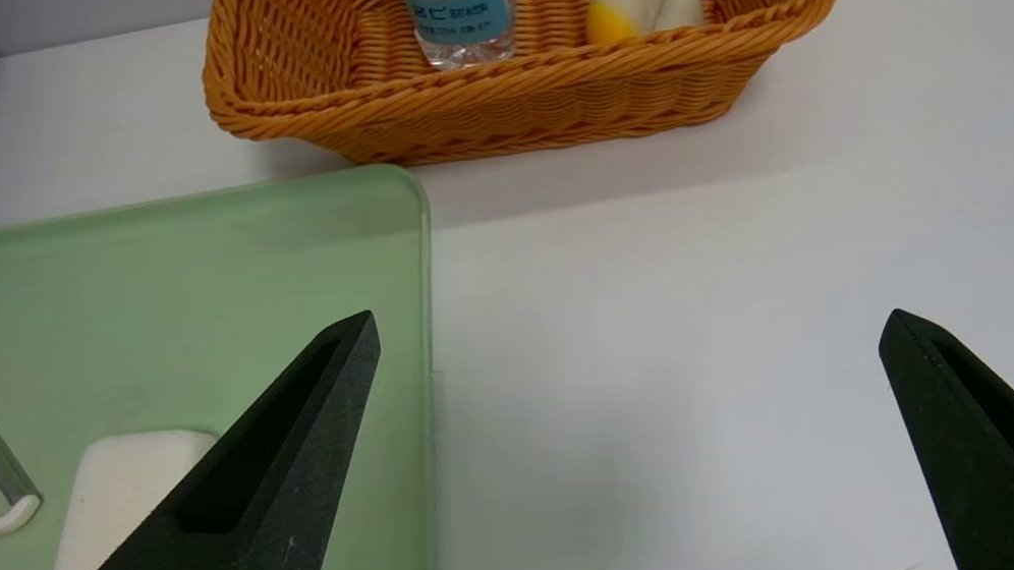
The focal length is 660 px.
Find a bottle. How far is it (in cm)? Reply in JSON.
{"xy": [471, 44], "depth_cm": 37.4}
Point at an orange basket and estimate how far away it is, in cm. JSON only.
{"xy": [318, 74], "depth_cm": 38.4}
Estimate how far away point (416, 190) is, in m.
0.373
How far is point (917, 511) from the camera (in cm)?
28.1
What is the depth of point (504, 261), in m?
0.357
